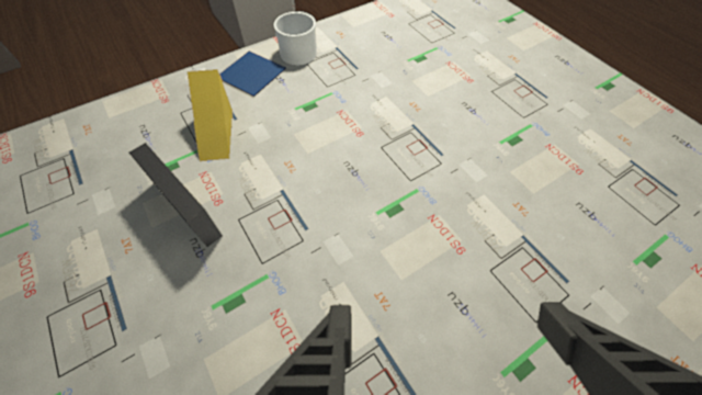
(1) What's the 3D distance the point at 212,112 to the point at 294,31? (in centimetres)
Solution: about 23.9 cm
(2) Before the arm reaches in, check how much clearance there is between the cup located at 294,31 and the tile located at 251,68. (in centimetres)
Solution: about 1.3 cm
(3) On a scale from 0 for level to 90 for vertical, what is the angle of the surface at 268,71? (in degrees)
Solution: about 0°
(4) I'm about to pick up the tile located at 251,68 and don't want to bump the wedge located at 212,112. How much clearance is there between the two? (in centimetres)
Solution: about 4.1 cm
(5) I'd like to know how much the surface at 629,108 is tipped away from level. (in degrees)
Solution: about 0°
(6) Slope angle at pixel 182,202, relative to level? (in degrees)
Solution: about 0°
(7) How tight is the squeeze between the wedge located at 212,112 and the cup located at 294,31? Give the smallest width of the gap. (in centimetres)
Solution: about 13.6 cm
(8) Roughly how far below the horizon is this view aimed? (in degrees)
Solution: about 58°
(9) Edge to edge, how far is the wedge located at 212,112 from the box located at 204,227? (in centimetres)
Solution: about 4.2 cm
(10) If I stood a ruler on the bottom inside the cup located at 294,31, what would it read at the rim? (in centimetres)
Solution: about 5.2 cm
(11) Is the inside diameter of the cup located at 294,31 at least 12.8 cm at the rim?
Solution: no
